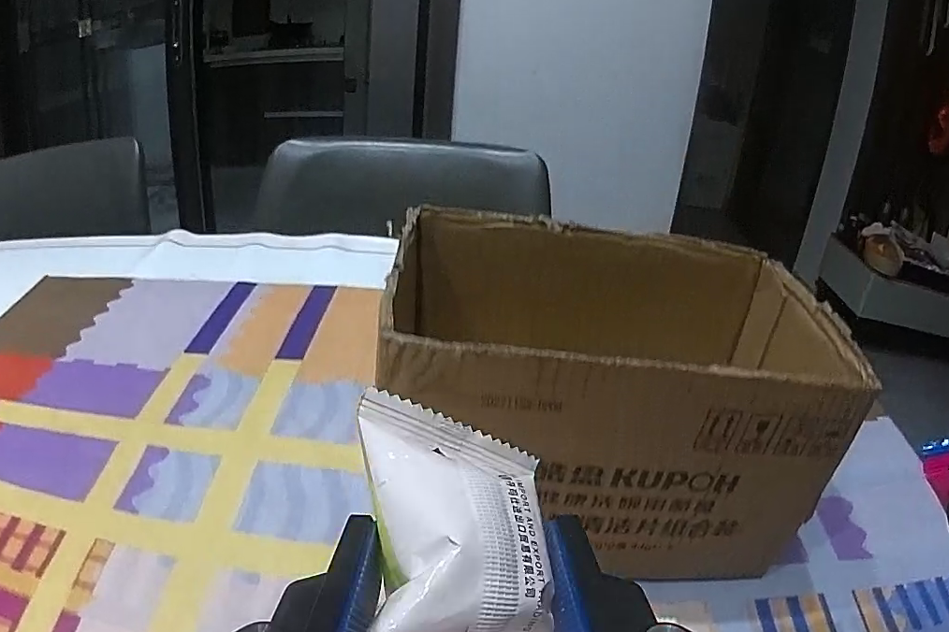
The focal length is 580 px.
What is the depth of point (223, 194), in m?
2.780
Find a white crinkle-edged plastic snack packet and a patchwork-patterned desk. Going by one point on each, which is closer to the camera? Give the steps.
White crinkle-edged plastic snack packet: at (455, 524), depth ≈ 10.3 cm
Patchwork-patterned desk: at (95, 460), depth ≈ 34.3 cm
Compare the depths: 10.3 < 34.3
Answer: white crinkle-edged plastic snack packet
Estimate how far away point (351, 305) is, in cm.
53.6
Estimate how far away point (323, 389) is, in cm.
42.7
